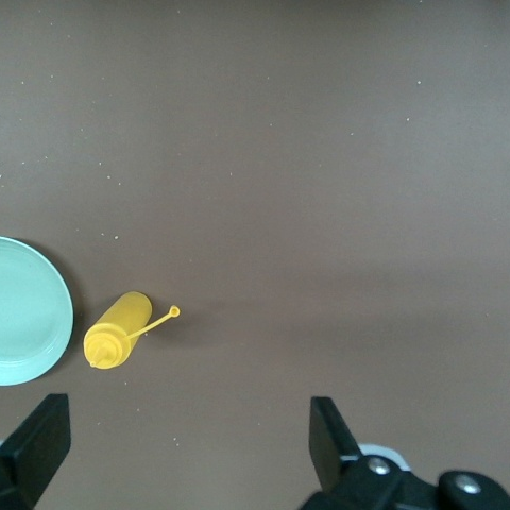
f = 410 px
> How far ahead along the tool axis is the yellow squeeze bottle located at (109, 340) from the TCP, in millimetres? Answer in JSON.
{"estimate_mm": 236}
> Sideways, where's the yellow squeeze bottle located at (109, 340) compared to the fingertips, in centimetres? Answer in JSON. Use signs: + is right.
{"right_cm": -9.6}
